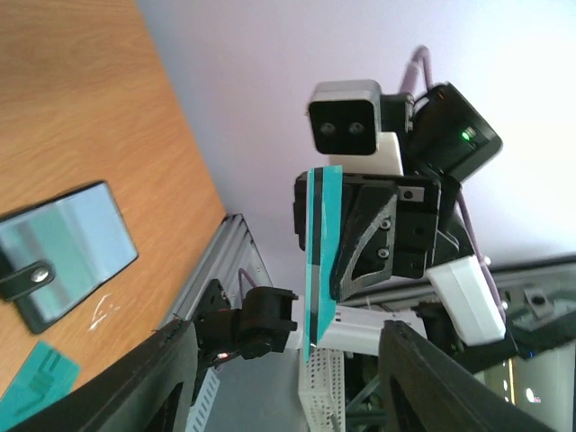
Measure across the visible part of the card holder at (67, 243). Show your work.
Physical size ≈ 10.2 cm
Edges: (38, 204), (80, 302)
Size in the image = √((80 - 38)² + (302 - 204)²) = 107 px
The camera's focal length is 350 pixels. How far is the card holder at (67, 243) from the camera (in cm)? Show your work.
Distance from the camera = focal length × physical size / size in the image = 350 × 10.2 / 107 = 33.4 cm
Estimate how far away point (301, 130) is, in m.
0.682
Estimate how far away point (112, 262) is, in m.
0.394
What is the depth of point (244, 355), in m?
0.487
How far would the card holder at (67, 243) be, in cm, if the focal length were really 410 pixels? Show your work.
Distance from the camera = focal length × physical size / size in the image = 410 × 10.2 / 107 = 39.1 cm
